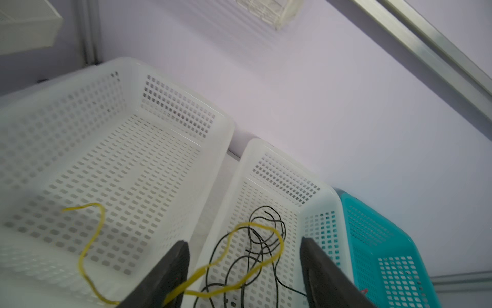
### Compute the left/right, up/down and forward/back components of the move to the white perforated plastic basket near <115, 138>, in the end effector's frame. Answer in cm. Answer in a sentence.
In the end effector's own frame, reaching the white perforated plastic basket near <115, 138> takes a move of 25.4 centimetres left, 5.2 centimetres down and 26.1 centimetres forward.

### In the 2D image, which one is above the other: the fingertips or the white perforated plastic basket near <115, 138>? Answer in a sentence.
The white perforated plastic basket near <115, 138> appears above the fingertips in the 2D image.

